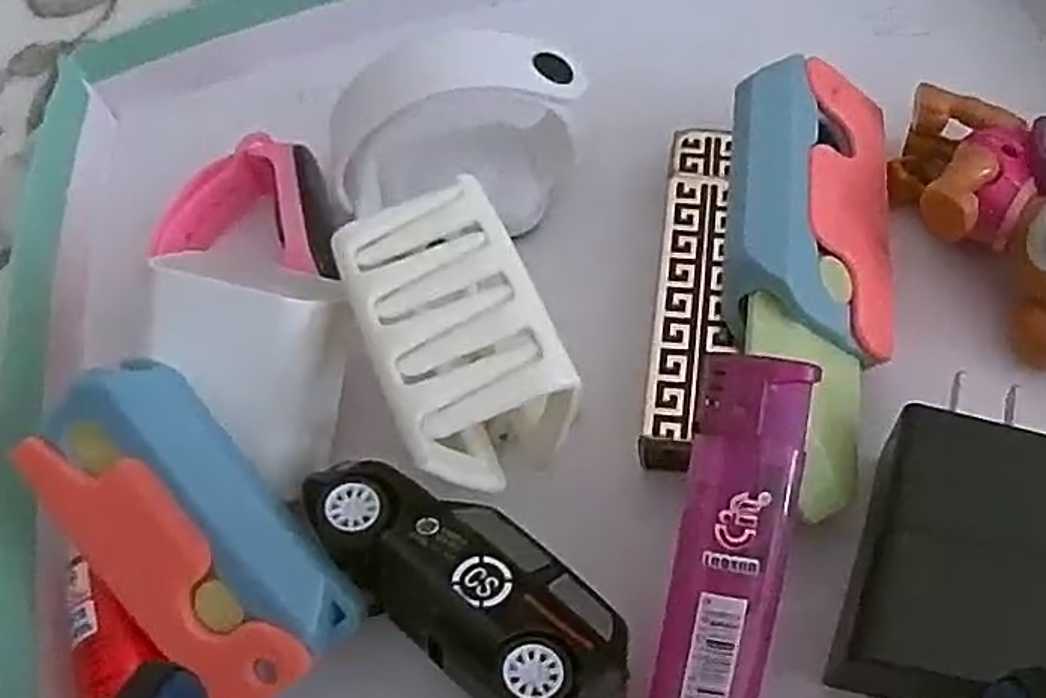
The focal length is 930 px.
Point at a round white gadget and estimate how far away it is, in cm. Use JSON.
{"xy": [466, 115], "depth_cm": 19.2}
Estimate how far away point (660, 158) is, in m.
0.23
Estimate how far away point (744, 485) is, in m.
0.16
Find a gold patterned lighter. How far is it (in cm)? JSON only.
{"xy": [692, 288], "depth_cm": 19.2}
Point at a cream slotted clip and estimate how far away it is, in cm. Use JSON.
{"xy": [451, 318], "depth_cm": 15.8}
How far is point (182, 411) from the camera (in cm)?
15.7
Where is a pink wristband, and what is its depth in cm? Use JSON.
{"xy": [233, 205], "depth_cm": 22.8}
